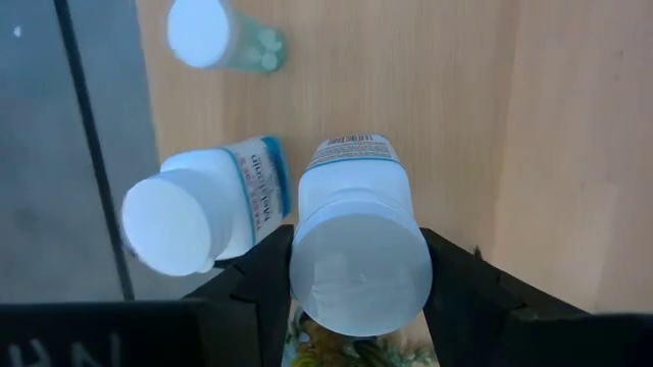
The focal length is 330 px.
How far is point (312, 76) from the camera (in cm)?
17.5
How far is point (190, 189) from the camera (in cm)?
11.6
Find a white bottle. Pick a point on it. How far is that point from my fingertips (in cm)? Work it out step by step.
Where the fingertips would meet: at (360, 244), depth ≈ 11.0 cm
White bottle: at (202, 210), depth ≈ 11.4 cm
Ahead = object depth − fingertip depth = 11.4 − 11.0 = 0.4 cm
Right of the fingertips ≈ -5.4 cm
Down from the fingertips ≈ -1.1 cm
Distance = √(ahead² + right² + down²) = √(0.4² + (-5.4)² + (-1.1)²) = 5.5 cm
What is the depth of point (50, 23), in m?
1.456
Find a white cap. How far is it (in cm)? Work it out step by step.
Position in the image: (178, 219)
Edges: (167, 172), (188, 275)
Apparent size = √((188 − 167)² + (275 − 172)²) = 105 px
Real size ≈ 3.9 cm
Distance from the camera = focal length × real size ÷ apparent size = 330 × 3.9 ÷ 105 = 12.3 cm
